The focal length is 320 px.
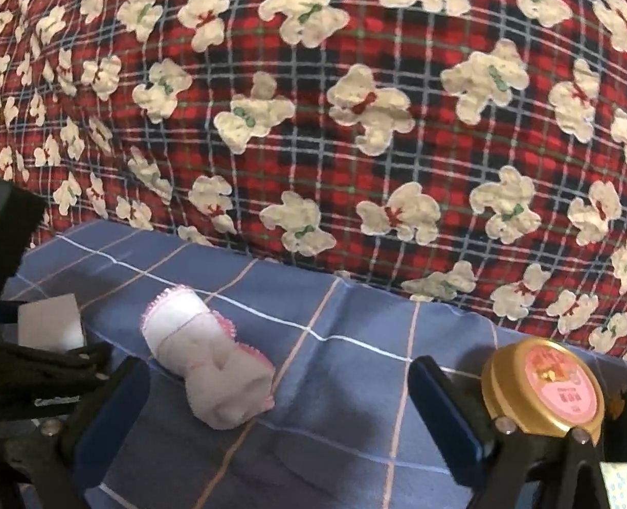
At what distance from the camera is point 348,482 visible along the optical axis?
140 millimetres

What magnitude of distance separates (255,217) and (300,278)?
0.261 ft

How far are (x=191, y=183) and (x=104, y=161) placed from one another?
0.579 feet

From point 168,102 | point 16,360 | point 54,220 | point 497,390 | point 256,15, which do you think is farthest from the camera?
point 54,220

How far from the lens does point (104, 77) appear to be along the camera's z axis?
10.65 inches

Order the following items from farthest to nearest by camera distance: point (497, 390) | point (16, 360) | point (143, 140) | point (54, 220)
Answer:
1. point (54, 220)
2. point (143, 140)
3. point (497, 390)
4. point (16, 360)

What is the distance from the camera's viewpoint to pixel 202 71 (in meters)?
0.252

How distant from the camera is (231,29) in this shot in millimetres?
225

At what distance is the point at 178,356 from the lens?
0.587 feet

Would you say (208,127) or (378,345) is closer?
(378,345)

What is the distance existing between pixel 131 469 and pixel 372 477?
0.449 feet

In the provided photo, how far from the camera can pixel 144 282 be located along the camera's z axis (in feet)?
0.923

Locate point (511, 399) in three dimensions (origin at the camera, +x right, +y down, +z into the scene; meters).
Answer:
(0.130, 0.089, 0.156)

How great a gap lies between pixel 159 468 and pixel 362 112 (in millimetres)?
290

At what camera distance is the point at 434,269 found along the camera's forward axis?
0.976ft

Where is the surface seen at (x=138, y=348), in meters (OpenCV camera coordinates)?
(-0.132, 0.071, 0.204)

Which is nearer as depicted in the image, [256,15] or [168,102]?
[256,15]

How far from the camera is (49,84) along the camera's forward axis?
0.334m

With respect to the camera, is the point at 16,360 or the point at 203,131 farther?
the point at 203,131

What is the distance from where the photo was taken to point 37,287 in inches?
9.09

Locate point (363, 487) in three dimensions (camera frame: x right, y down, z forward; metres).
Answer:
(0.032, 0.128, 0.138)

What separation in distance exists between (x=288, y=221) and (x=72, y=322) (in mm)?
220

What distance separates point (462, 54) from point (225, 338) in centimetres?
27.9
